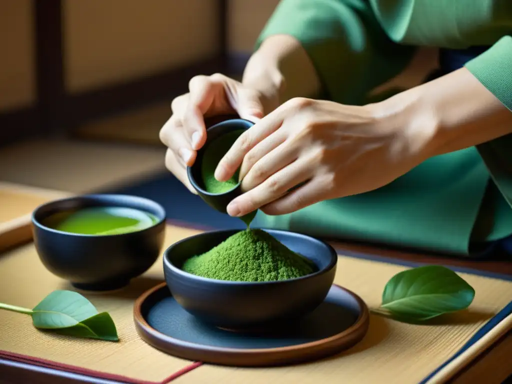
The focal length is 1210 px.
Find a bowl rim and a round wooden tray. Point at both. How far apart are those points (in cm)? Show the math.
Bowl rim: pixel (250, 283), depth: about 89.0 cm
Round wooden tray: pixel (252, 348), depth: about 91.3 cm
Gap in the image plane: about 5.0 cm
Depth gap = 91.3 - 89.0 = 2.3 cm
Distance = sqrt(gap in the image plane^2 + depth gap^2) = sqrt(5.0^2 + 2.3^2) = 5.5 cm
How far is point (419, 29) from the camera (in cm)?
126.1
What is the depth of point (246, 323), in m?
0.92
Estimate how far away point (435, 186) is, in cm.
122.9
